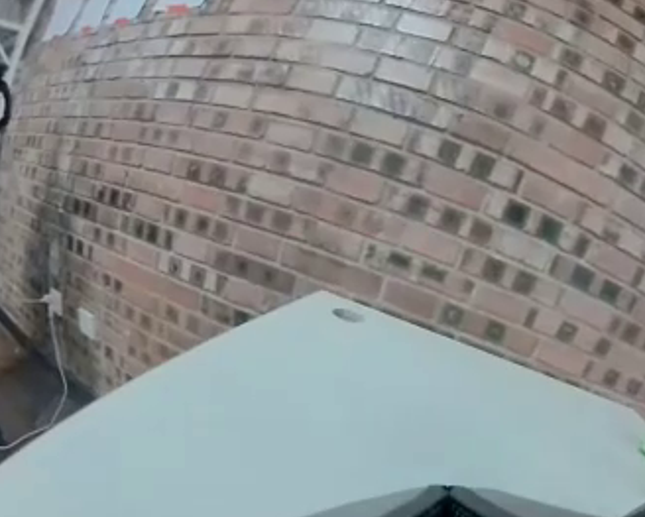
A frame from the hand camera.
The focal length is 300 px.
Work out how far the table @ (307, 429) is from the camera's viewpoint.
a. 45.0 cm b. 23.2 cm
b.
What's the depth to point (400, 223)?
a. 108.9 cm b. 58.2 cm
b.
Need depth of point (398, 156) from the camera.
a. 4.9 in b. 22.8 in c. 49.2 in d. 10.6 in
b.
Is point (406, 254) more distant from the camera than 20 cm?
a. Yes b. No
a.
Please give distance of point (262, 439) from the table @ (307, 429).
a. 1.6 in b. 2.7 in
a.
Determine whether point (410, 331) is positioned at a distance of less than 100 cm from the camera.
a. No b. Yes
b.
